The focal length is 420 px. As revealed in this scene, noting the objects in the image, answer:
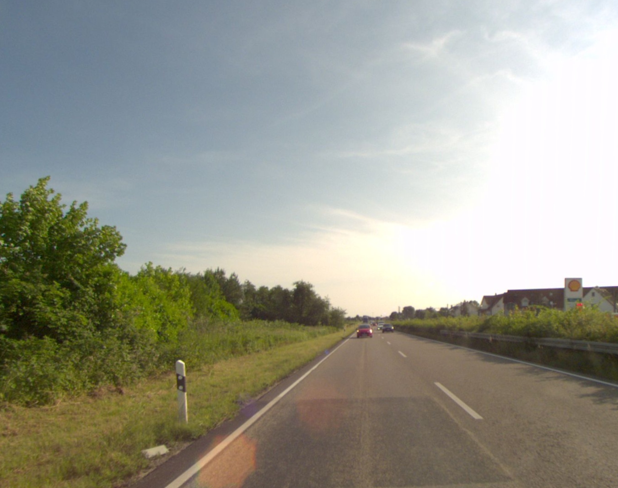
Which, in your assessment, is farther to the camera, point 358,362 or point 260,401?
point 358,362

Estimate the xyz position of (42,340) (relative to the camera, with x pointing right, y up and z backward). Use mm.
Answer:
(-7531, -2857, -12800)

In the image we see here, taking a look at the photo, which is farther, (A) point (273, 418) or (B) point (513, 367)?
(B) point (513, 367)

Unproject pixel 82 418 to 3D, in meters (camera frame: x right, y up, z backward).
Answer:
(-4.68, -3.68, -8.90)

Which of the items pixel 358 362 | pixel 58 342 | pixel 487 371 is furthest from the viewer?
pixel 358 362

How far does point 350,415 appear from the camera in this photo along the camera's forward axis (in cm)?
711

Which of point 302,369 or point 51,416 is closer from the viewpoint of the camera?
point 51,416

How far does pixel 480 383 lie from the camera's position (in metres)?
9.63

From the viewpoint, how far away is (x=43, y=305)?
12.5 m

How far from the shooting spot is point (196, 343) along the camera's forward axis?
63.0 ft

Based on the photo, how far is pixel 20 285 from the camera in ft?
43.8

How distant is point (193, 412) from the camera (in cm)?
842

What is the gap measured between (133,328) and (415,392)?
10123 mm

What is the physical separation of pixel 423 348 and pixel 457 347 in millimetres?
1955

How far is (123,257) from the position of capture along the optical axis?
14.6m

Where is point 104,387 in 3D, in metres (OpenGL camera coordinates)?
(-5.22, -3.76, -11.08)

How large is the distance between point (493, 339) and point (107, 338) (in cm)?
1715

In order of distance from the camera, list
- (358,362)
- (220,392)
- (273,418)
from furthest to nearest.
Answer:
(358,362) → (220,392) → (273,418)

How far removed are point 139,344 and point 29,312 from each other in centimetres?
297

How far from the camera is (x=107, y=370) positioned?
454 inches

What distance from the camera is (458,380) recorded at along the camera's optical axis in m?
10.2

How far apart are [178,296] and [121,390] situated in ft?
62.0

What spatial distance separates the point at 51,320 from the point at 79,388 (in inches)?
112
